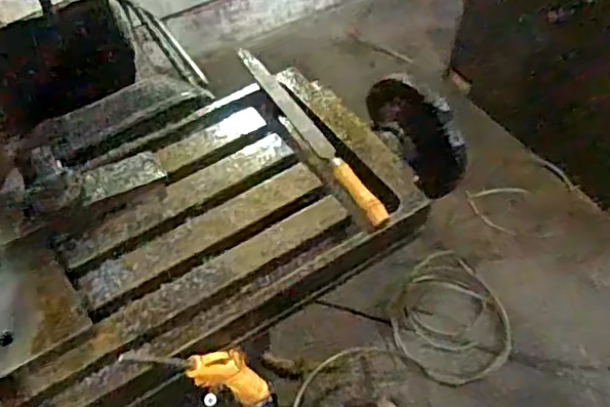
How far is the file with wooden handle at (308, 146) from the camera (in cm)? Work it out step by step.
Edge pixels: (237, 53), (385, 226)
Physical span ≈ 24.0 cm
Apparent span = √((385 − 237)² + (226 − 53)²) = 228 px
Focal length ≈ 620 px
Distance from the camera = focal length × physical span / apparent span = 620 × 24.0 / 228 = 65.3 cm
